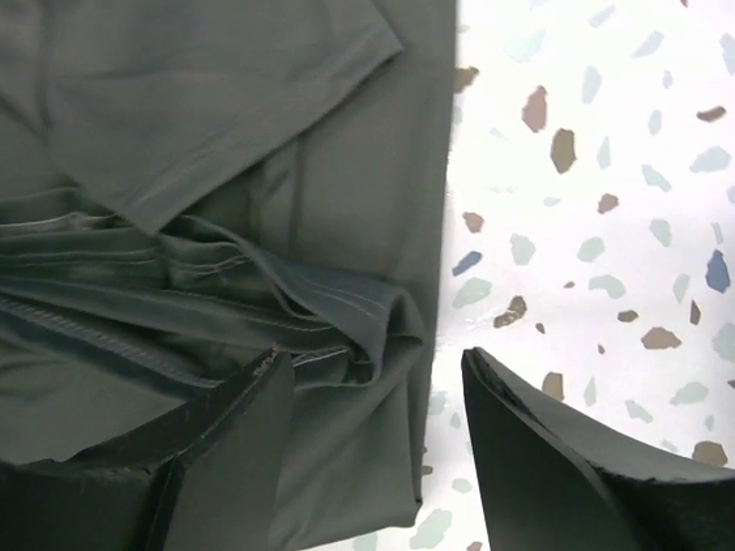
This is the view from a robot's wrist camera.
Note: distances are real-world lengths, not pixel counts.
[request] Point <494, 107> to point <576, 235>, how far? Roughly is fine.
[reply] Approximately 7 centimetres.
[request] Guess how far point <144, 340> is from the lens. Roughly is fine.
[reply] Approximately 22 centimetres.
[request] what depth is point <705, 345> at
Roughly is fine.
[reply] Approximately 26 centimetres.
[request] Now find how far point <558, 145> is from point <144, 340>. Roughly is fine.
[reply] Approximately 21 centimetres.
[request] How far does the camera sit from point <558, 145>? Roughly is fine.
[reply] Approximately 24 centimetres.
[request] How far from the camera would you say point <26, 415> is? Roughly is fine.
[reply] Approximately 24 centimetres.
